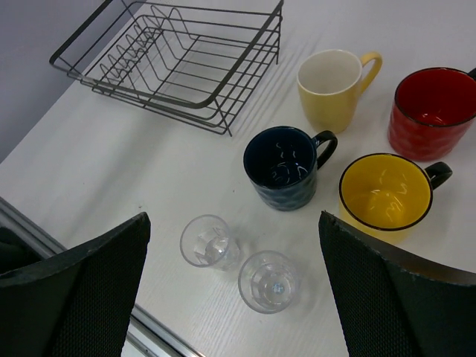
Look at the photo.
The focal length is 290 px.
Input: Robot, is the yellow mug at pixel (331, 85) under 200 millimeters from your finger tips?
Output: nope
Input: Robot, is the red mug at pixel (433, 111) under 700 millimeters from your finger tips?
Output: yep
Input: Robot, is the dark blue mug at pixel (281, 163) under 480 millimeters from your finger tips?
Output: yep
